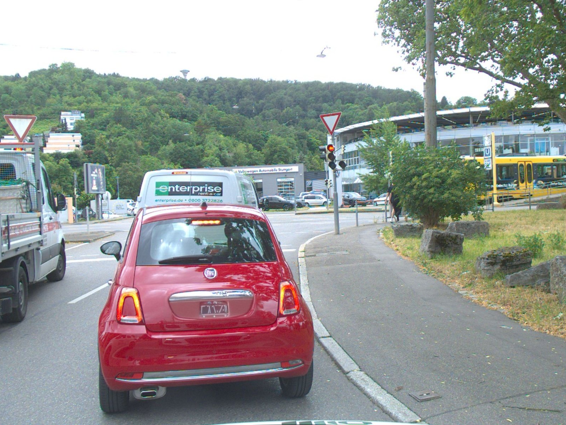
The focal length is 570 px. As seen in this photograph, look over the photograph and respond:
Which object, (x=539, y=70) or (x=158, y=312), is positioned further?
(x=539, y=70)

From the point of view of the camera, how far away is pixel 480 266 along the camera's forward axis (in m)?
9.34

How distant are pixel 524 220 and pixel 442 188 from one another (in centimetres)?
432

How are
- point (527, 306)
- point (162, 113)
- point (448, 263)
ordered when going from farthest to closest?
point (162, 113) > point (448, 263) > point (527, 306)

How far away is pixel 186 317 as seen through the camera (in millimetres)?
4030

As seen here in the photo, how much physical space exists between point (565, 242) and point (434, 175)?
20.5 feet

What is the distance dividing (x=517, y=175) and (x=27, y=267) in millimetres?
40671

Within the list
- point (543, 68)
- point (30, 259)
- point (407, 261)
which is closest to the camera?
point (543, 68)

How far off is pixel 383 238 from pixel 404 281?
22.5 feet

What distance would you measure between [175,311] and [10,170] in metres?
6.01

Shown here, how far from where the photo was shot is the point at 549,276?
7915 mm

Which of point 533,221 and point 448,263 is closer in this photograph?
point 448,263

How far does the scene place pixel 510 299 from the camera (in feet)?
24.5

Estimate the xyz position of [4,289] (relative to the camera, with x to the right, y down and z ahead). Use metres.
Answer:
(-3.15, 0.83, 6.56)

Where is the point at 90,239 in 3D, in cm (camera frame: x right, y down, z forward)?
(-667, 89, 1992)

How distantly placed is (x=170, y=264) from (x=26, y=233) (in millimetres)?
4118

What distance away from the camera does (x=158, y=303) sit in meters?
3.97

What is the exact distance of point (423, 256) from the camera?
11.2 metres

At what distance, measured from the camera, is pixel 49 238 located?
9.62 m

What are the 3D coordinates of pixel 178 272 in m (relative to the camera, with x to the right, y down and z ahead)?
(-0.75, 0.41, 4.11)

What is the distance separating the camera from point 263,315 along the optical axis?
13.4ft

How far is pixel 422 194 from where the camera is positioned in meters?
17.6

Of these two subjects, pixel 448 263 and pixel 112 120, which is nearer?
pixel 448 263
